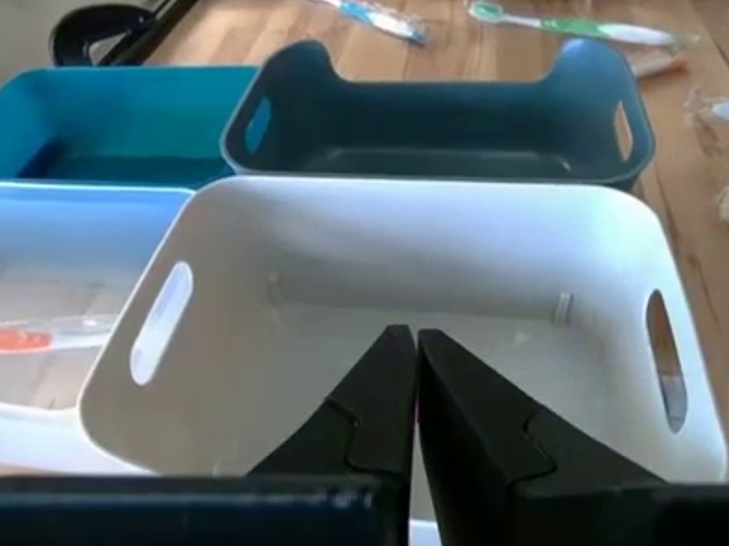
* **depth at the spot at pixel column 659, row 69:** 0.468 m
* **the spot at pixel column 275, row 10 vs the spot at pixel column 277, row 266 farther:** the spot at pixel column 275, row 10
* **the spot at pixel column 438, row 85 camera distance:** 0.381 m
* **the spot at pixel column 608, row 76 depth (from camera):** 0.334 m
